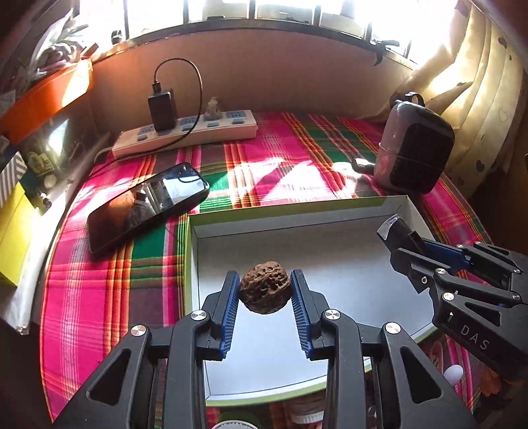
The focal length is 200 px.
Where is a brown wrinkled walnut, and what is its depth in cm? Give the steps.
Pixel: (264, 289)
Endpoints: (246, 306), (285, 271)
Apparent span = sqrt((285 - 246)**2 + (306 - 271)**2) = 52 px
True span ~ 2.8 cm
Distance = focal length * true span / apparent span = 200 * 2.8 / 52 = 10.8 cm
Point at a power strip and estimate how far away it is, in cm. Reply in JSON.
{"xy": [237, 124], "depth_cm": 29.5}
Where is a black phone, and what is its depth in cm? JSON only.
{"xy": [175, 191], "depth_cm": 21.6}
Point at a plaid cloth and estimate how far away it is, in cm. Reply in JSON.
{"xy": [296, 160], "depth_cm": 28.1}
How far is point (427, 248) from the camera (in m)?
0.128
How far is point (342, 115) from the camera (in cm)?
43.2
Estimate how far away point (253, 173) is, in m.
0.252
